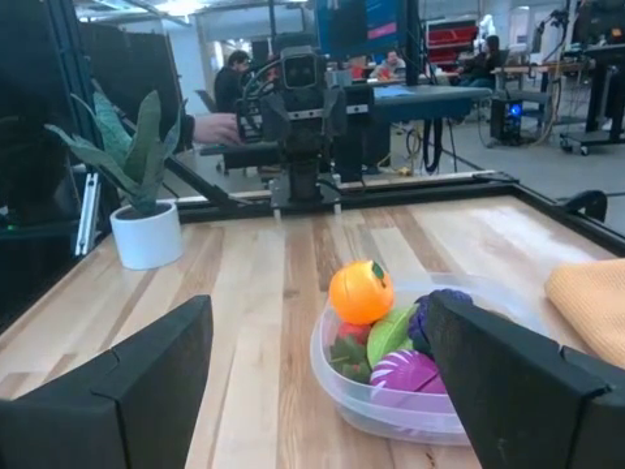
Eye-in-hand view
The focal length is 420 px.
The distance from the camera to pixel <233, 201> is 76.3 cm.
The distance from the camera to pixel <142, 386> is 6.3 cm.
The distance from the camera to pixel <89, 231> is 68.3 cm.
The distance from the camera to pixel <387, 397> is 26.9 cm.
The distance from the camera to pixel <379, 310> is 35.1 cm.
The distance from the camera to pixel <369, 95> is 57.4 cm.
